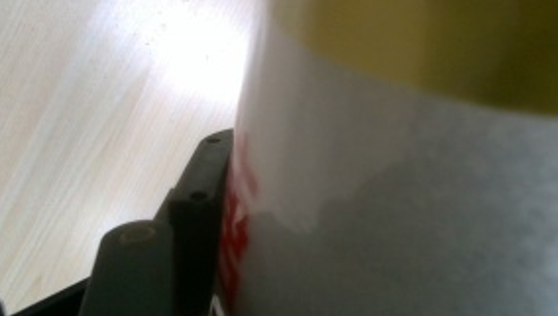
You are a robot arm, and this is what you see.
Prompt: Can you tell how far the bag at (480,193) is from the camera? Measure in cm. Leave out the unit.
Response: 5.4

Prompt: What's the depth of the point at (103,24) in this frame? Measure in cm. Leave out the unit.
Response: 20.6

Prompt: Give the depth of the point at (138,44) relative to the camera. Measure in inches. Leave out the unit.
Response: 9.0

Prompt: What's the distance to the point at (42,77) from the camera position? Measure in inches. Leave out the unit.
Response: 7.6

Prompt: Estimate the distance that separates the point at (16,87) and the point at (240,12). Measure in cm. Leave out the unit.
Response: 13.4

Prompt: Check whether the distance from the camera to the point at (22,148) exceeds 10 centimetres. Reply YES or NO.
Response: YES.

